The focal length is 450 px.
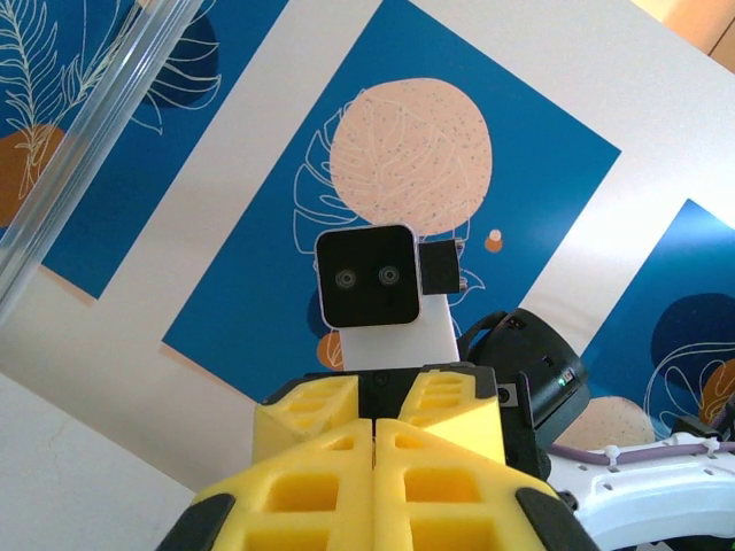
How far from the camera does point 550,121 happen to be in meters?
0.666

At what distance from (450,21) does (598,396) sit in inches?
23.89

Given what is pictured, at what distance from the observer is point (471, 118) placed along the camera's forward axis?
663 millimetres

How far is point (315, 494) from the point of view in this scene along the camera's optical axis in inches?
2.89

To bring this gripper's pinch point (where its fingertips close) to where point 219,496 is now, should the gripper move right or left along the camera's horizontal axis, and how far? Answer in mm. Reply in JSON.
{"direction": "left", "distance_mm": 23}

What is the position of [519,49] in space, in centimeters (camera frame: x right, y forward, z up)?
(22.2, 65.9, 33.1)

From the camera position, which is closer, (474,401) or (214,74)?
(474,401)

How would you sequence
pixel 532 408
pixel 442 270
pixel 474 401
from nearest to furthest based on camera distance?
pixel 474 401
pixel 442 270
pixel 532 408

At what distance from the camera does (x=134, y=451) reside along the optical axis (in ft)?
2.235

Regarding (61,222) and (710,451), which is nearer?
(710,451)

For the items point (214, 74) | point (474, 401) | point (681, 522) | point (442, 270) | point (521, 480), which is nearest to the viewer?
point (521, 480)

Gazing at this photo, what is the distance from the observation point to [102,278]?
66.7cm

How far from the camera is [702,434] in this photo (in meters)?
0.375

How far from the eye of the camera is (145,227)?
2.177 ft

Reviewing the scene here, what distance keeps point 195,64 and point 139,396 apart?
49.9 centimetres

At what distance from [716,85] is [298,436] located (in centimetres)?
83.9

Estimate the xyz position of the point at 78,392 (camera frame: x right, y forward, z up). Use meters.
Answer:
(-0.437, 0.675, -0.177)

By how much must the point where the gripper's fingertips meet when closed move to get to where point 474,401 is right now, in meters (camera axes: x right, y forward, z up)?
(0.027, 0.028, 0.001)

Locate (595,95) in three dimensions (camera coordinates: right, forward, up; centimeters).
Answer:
(33.7, 66.4, 26.6)

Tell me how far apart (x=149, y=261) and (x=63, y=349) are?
0.188 metres

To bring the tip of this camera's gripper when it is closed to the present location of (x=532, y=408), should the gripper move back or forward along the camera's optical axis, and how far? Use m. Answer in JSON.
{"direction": "forward", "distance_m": 0.141}

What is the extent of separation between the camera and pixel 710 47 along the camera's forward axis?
2.656 ft

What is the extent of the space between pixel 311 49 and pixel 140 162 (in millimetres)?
299

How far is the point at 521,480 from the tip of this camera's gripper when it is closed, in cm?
3.5

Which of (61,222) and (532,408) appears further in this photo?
(61,222)

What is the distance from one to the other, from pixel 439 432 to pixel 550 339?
0.546 ft

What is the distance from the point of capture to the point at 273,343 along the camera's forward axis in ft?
2.223
